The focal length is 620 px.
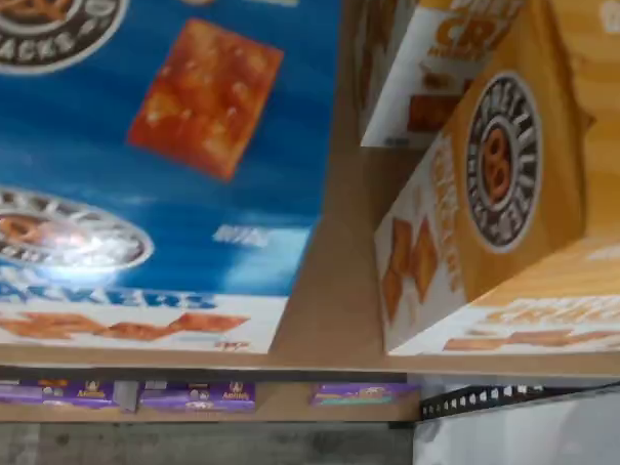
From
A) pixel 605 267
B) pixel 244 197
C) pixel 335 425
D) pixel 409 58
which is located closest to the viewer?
pixel 244 197

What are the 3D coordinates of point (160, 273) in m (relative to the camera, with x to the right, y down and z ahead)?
(-0.046, 0.013, 0.192)

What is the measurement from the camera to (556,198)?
0.514 feet

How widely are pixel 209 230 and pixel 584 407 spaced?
549 mm

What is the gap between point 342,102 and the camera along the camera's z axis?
1.302 feet

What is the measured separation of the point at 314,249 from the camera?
36.2cm

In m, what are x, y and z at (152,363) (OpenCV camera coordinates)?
(-0.085, 0.071, 0.336)

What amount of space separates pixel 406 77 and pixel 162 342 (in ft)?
0.587

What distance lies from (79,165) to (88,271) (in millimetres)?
67

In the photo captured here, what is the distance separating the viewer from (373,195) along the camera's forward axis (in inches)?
14.89

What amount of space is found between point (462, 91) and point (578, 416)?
41.9 centimetres

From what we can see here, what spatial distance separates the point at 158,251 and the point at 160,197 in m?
0.038

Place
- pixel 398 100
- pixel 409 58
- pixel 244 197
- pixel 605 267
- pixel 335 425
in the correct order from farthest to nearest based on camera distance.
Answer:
pixel 335 425, pixel 398 100, pixel 409 58, pixel 605 267, pixel 244 197

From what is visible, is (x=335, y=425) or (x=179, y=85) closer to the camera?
(x=179, y=85)

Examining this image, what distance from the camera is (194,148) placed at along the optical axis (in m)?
0.139

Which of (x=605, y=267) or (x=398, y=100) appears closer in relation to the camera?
(x=605, y=267)

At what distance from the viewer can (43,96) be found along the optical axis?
0.138 m

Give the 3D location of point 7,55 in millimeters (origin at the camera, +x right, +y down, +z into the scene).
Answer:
(-66, -39, 139)

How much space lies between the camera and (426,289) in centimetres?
26.5

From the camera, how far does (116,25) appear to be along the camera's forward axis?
0.144m

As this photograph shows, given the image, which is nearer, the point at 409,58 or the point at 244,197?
the point at 244,197

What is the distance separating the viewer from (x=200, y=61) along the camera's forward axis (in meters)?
0.144
